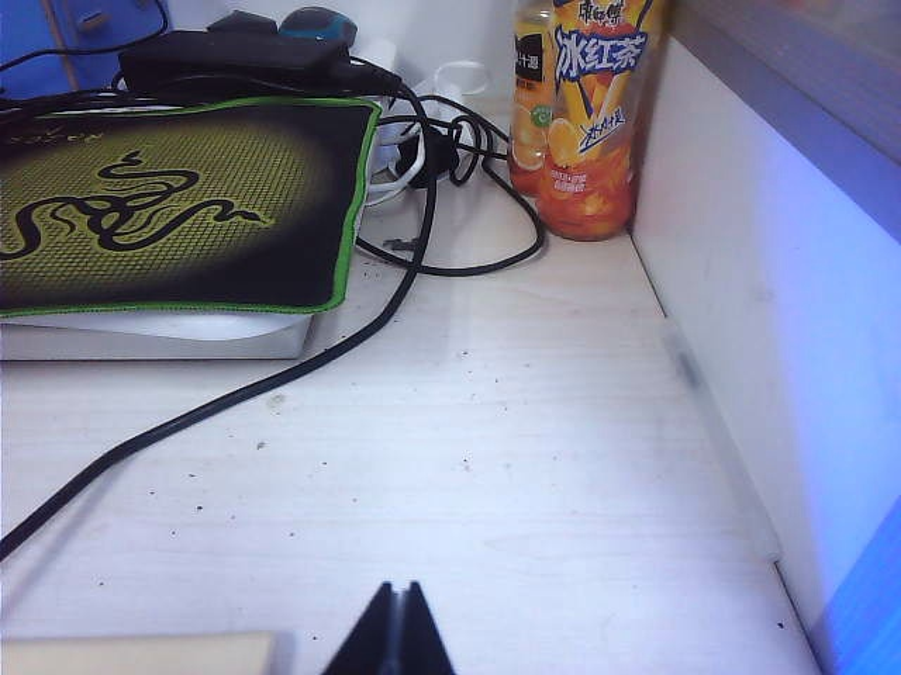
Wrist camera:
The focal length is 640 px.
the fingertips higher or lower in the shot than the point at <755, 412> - Lower.
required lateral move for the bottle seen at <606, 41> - Right.
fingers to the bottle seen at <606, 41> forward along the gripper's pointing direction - 33.2 centimetres.
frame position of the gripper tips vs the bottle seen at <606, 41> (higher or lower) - Lower.
